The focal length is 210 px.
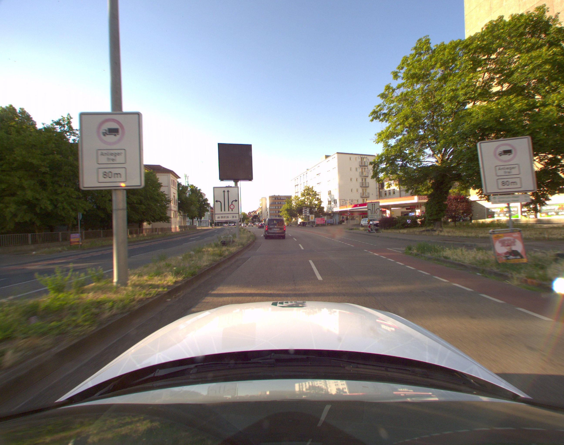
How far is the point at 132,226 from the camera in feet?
127

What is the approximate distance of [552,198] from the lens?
24953 mm

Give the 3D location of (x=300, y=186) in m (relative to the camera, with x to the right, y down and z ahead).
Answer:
(5.34, -12.73, 79.23)

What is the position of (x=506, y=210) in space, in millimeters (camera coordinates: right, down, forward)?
(30209, -1457, 28913)

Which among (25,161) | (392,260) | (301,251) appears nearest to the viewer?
(392,260)

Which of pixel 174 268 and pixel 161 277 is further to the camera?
pixel 174 268

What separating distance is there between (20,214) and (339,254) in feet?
79.7

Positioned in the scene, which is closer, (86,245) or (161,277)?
(161,277)

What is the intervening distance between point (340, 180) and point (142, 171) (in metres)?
53.4

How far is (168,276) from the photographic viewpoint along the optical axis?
5.27 metres

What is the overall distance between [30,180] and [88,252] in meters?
8.60

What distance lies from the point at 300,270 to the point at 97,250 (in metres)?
16.0

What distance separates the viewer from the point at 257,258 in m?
8.73

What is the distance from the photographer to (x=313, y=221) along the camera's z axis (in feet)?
193

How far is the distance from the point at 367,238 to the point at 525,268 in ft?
42.9

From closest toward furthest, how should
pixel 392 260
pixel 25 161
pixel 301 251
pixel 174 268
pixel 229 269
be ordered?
pixel 174 268 < pixel 229 269 < pixel 392 260 < pixel 301 251 < pixel 25 161

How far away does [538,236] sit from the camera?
40.9 ft

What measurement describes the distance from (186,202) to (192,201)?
136 cm

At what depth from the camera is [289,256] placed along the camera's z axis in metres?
9.33

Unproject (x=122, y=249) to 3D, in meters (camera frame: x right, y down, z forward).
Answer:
(-11.06, 1.93, 14.31)

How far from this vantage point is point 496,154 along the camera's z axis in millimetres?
6201

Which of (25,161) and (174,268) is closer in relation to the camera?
(174,268)

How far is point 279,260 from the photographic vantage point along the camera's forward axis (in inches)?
329
